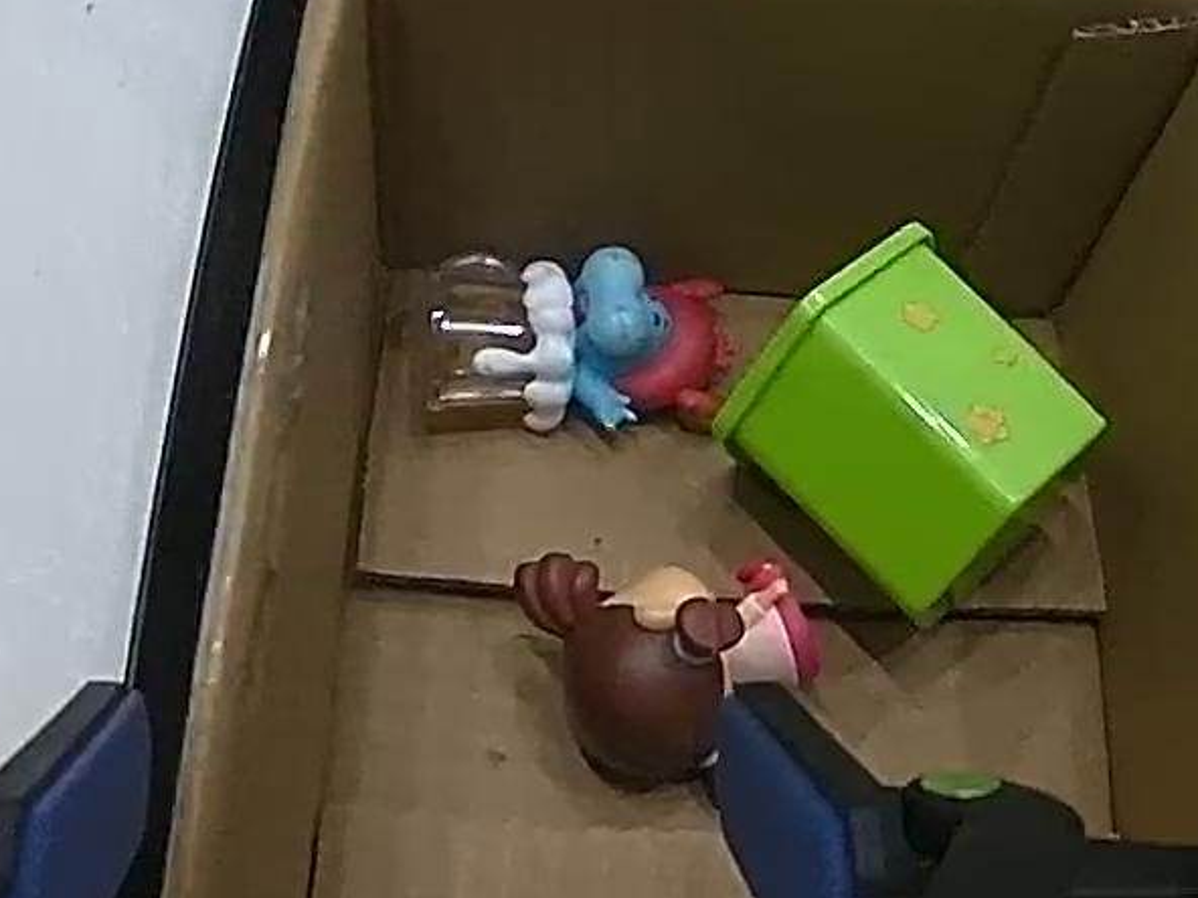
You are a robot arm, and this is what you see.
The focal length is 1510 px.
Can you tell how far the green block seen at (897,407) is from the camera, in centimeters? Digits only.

21.9

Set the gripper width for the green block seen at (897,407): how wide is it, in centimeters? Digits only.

4.9

